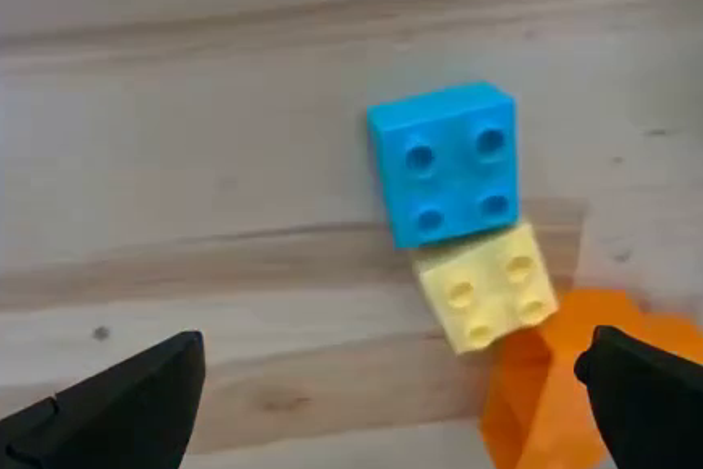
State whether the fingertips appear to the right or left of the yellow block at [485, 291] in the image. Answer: left
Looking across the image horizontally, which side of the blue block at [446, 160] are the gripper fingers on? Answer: left
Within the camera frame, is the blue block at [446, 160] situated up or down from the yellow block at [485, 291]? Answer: up
